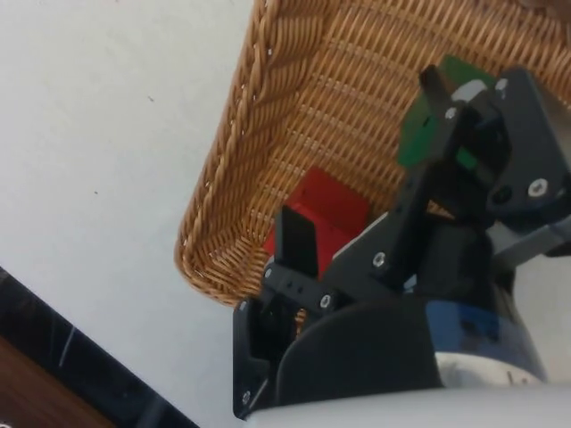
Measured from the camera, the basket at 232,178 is 14.5 in away.
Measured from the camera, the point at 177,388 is 24.1 in away.
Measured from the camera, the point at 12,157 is 18.4 in away.
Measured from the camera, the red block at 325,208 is 13.7 in away.
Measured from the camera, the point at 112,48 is 15.1 in away.
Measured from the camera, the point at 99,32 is 14.9 in away.
